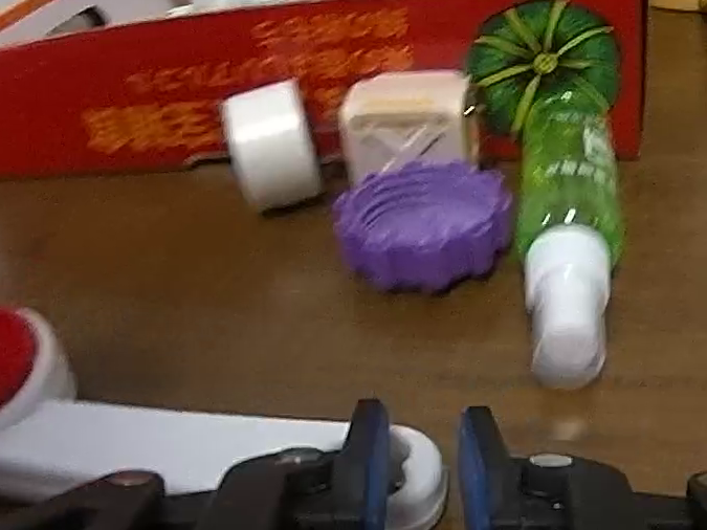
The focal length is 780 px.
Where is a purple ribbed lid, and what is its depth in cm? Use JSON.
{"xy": [423, 234], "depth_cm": 23.3}
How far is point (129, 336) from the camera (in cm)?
23.8
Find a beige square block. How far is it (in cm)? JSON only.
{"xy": [407, 118], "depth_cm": 26.5}
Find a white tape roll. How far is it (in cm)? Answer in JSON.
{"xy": [271, 139], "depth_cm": 26.6}
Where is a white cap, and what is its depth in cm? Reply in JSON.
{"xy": [569, 299], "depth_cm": 19.5}
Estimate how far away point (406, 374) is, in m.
0.210
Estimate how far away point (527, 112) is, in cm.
28.8
